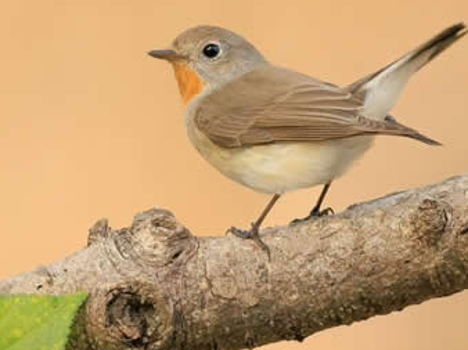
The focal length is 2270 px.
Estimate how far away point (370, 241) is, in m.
0.519
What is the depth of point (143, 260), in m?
0.520
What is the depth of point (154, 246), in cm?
52.2
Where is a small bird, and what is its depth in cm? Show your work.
Location: (285, 112)
Opposite edges: (186, 109), (438, 143)
Size in the image = √((438 − 186)² + (143 − 109)²) = 254 px
Real size ≈ 8.3 cm
Distance from the camera = focal length × real size / size in the image = 2270 × 8.3 / 254 = 74.2 cm
